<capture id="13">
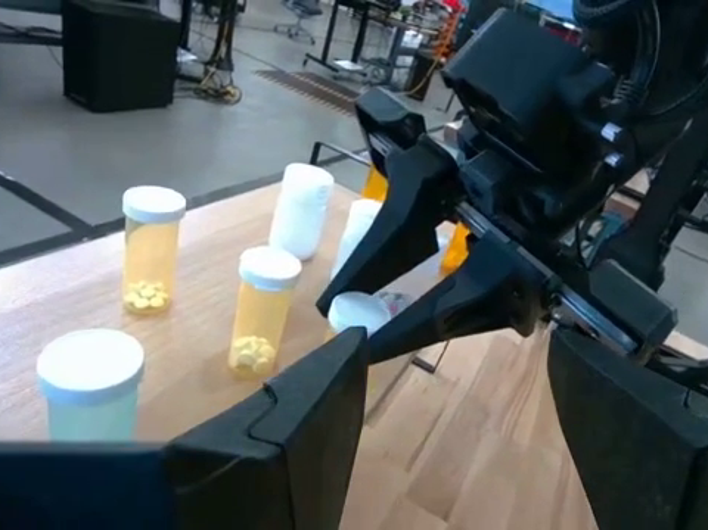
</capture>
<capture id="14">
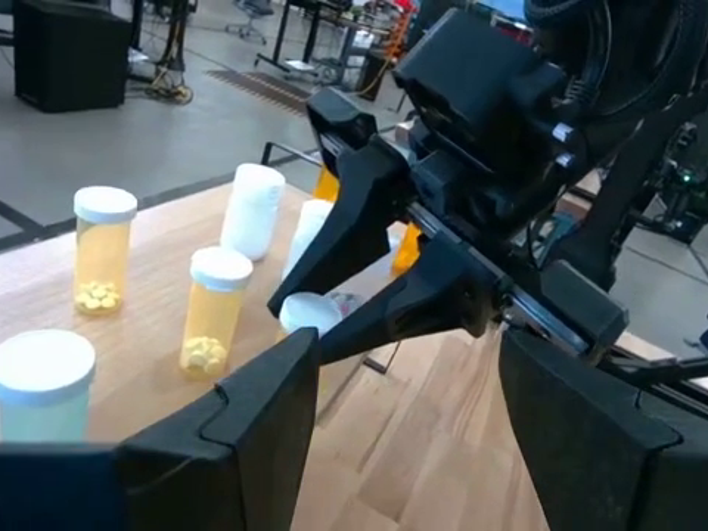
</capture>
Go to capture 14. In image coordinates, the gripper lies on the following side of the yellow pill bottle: right.
